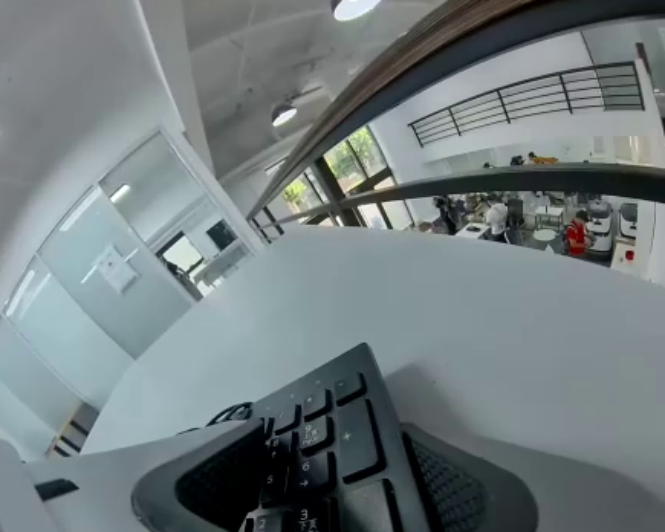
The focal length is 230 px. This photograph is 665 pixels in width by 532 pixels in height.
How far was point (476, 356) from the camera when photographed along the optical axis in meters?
0.112

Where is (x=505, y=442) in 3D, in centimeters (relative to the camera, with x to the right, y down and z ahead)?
(7.7, 7.2, 6.8)

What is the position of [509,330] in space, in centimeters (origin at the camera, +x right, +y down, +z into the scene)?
(10.4, 3.4, 11.3)

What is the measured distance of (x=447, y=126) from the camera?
5366 millimetres

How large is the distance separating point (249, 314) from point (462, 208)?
6348 mm

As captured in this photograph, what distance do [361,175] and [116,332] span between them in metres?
6.266

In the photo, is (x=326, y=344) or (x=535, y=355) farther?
(x=326, y=344)

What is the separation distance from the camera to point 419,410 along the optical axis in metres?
0.103

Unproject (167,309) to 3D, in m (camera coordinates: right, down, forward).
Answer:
(-1.840, 0.424, 2.210)

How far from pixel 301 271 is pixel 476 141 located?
648.3 cm

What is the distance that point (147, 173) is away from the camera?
2139 millimetres

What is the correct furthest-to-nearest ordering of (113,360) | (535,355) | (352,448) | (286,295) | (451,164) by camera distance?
(451,164)
(113,360)
(286,295)
(535,355)
(352,448)

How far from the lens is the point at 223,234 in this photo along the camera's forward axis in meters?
3.869

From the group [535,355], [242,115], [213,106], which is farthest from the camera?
[242,115]

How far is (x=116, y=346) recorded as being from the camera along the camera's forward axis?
1951 mm

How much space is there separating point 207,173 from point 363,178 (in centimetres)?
482.5

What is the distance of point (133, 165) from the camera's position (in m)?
1.967

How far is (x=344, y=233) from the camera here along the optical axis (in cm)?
45.0

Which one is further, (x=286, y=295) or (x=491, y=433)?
(x=286, y=295)

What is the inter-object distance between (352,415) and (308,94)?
549.9cm

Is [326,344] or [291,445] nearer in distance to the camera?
[291,445]

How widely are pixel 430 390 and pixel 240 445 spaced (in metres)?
0.100

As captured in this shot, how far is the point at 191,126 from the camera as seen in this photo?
2077 mm
